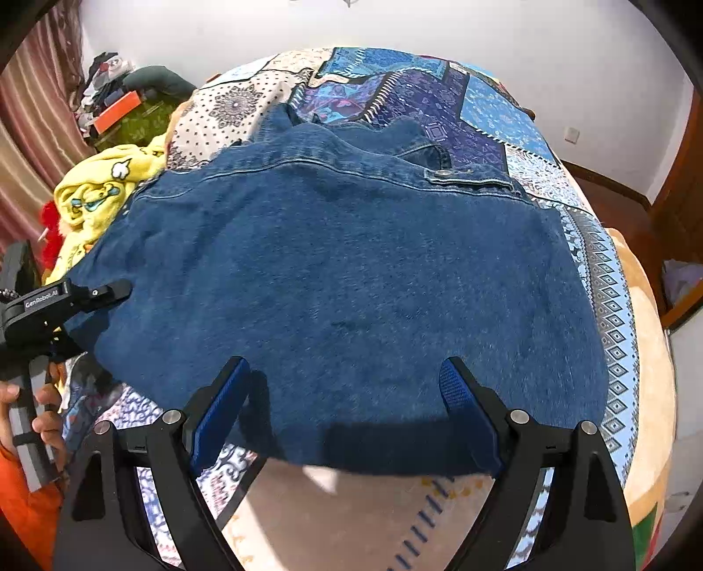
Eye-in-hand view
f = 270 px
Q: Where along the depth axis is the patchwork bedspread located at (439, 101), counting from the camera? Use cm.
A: 32.9 cm
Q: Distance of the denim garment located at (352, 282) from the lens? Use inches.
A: 6.1 in
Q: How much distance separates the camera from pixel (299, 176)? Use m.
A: 0.171 m
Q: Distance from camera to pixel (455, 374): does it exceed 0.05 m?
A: Yes
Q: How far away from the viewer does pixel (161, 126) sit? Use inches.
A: 41.3 in
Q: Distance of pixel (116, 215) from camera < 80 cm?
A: Yes
